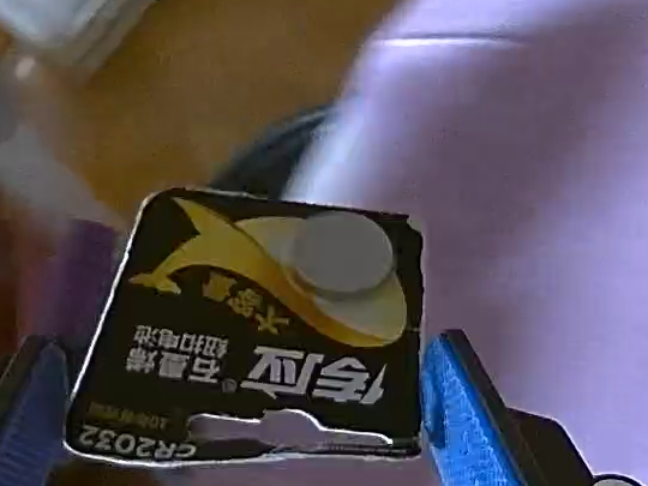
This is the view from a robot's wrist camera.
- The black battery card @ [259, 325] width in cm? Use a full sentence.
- To grasp the black battery card @ [259, 325], the gripper must open about 5.0 cm.
